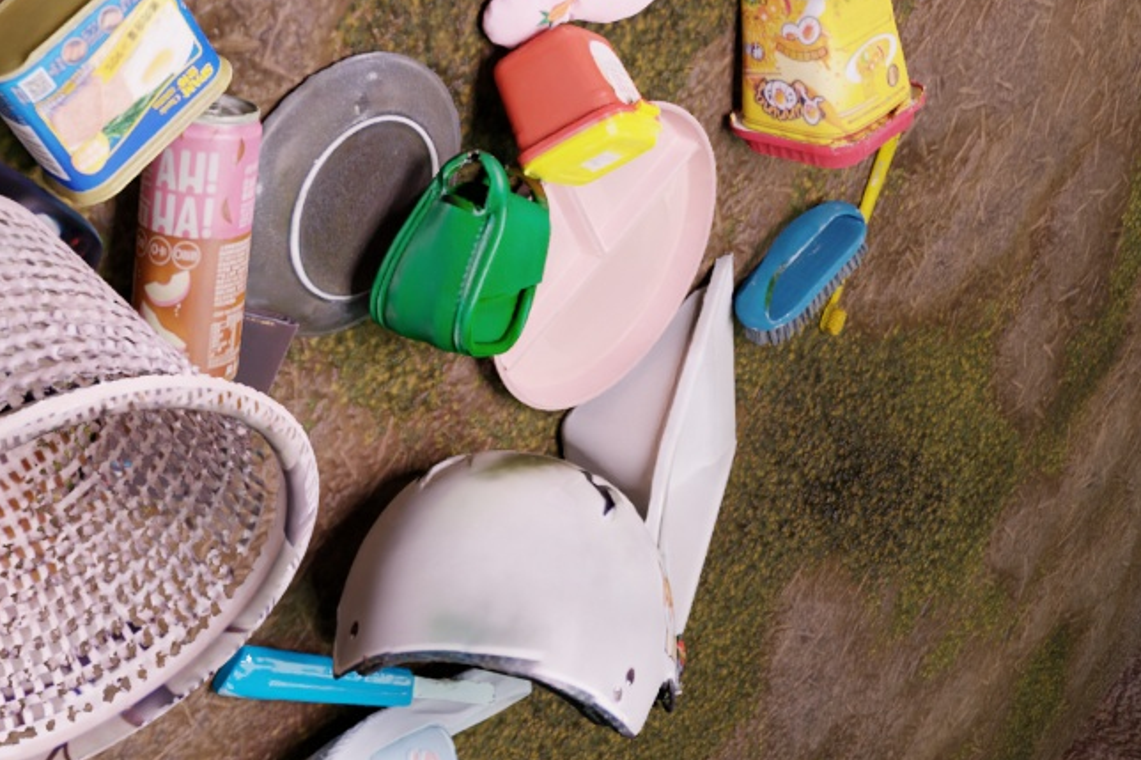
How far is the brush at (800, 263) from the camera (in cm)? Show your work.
Opposite edges: (856, 206), (746, 337)
True size across the line of sight ≈ 13.8 cm
Apparent size = √((856 - 746)² + (337 - 206)²) = 171 px
Focal length ≈ 1630 px
Distance from the camera = focal length × true size / apparent size = 1630 × 13.8 / 171 = 131.5 cm
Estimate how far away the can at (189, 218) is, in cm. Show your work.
Opposite edges: (225, 93), (198, 369)
True size across the line of sight ≈ 14.1 cm
Apparent size = √((225 - 198)² + (369 - 93)²) = 277 px
Distance from the camera = focal length × true size / apparent size = 1630 × 14.1 / 277 = 83.0 cm
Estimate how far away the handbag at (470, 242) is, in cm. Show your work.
Opposite edges: (491, 155), (408, 338)
True size across the line of sight ≈ 12.0 cm
Apparent size = √((491 - 408)² + (338 - 155)²) = 201 px
Distance from the camera = focal length × true size / apparent size = 1630 × 12.0 / 201 = 97.3 cm
